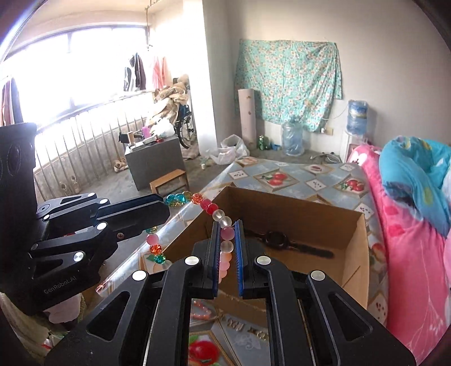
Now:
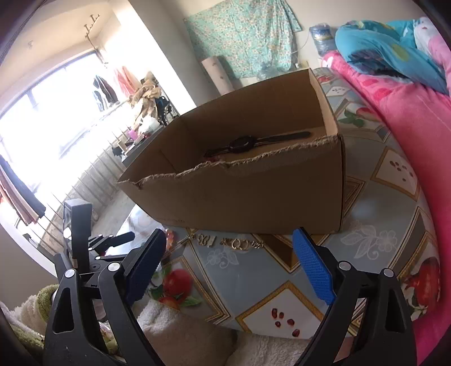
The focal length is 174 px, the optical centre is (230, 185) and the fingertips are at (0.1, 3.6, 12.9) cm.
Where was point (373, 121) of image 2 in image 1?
[380, 261]
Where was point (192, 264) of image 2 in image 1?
[220, 340]
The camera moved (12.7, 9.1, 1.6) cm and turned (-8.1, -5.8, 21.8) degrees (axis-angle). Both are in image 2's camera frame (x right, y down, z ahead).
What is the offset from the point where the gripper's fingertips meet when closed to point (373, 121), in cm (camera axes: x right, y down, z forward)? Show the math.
Match in image 1: (380, 261)
Lens distortion: too large to triangulate
Depth by eye ≈ 17.4 cm
Right of the camera ≈ 20.6 cm
Down from the camera ≈ -9.2 cm
From the fingertips = (right, down, depth) - fingertips = (20.6, -9.2, 17.4) - (0.1, 3.6, 12.9) = (20.5, -12.8, 4.5) cm
Is that point where the fingertips would close? no
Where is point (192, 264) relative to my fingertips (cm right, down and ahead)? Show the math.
Match in image 1: (220, 340)
Lens distortion: too large to triangulate
Depth by eye ≈ 18.2 cm
Right of the camera ≈ -4.3 cm
Down from the camera ≈ 9.1 cm
From the fingertips = (right, down, depth) - fingertips = (-4.3, 9.1, 18.2) - (0.1, 3.6, 12.9) = (-4.4, 5.5, 5.3) cm
Is that point where the fingertips would close? no
